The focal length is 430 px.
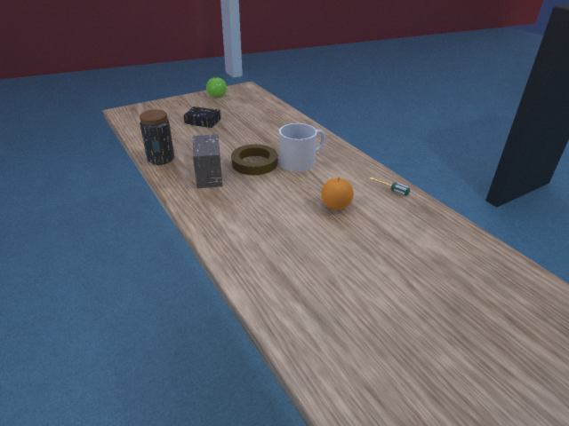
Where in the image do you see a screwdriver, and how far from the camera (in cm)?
[396, 187], 95.8 cm

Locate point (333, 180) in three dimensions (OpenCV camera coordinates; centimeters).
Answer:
(10.2, -6.7, 89.4)

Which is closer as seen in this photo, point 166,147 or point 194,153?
point 194,153

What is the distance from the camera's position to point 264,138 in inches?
46.44

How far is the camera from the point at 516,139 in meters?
1.89

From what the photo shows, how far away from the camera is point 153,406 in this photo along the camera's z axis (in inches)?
49.59

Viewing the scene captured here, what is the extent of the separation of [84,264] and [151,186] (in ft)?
3.02

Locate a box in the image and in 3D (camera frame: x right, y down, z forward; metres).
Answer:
(207, 161), at (-0.168, -0.113, 0.939)

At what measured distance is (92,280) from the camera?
1667 millimetres

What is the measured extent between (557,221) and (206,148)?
179.5 cm

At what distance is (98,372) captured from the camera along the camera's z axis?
134.6 centimetres

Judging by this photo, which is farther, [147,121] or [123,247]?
[123,247]

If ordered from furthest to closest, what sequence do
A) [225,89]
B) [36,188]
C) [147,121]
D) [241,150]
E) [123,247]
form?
[36,188] → [123,247] → [225,89] → [241,150] → [147,121]

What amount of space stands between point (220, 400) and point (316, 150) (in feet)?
2.59

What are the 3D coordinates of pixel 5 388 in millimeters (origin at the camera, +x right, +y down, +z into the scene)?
(-842, 530, 1300)

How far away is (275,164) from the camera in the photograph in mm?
1044

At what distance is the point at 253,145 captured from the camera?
1094 millimetres

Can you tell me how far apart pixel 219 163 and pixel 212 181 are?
0.157ft

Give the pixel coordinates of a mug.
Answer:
(299,149)

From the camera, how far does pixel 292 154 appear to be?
1.01 metres
